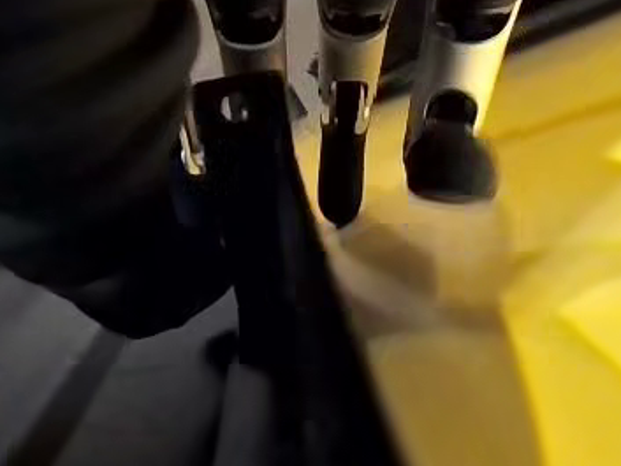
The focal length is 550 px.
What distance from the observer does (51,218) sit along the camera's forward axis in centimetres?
7.5

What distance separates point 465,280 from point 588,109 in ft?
0.272

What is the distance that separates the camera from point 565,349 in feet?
0.470

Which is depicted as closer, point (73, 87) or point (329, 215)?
point (73, 87)

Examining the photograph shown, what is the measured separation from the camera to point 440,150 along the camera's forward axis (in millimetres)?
115

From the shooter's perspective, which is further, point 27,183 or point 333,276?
point 333,276

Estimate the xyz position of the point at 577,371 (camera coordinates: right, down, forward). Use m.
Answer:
(0.068, 0.035, 0.138)

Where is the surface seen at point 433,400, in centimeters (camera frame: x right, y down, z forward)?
(3.2, 4.3, 14.1)

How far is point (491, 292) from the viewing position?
0.162 metres

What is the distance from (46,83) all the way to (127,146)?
0.057 ft

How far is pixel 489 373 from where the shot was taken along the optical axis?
14.3 centimetres

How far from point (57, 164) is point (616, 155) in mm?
175

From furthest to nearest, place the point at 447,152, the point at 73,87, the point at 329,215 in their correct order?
the point at 329,215
the point at 447,152
the point at 73,87

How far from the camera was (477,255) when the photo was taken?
0.173 meters

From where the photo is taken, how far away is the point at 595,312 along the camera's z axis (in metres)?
0.148

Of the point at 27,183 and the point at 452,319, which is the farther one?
the point at 452,319

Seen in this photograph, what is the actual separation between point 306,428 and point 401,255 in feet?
0.267

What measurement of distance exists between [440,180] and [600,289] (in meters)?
0.071

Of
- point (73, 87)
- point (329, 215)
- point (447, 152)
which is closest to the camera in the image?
point (73, 87)

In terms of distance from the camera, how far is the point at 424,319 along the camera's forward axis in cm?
16.1

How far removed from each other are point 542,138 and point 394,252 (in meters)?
0.070

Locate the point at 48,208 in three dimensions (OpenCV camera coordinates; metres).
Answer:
(-0.033, -0.003, 0.072)

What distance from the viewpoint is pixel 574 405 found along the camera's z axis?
132 mm
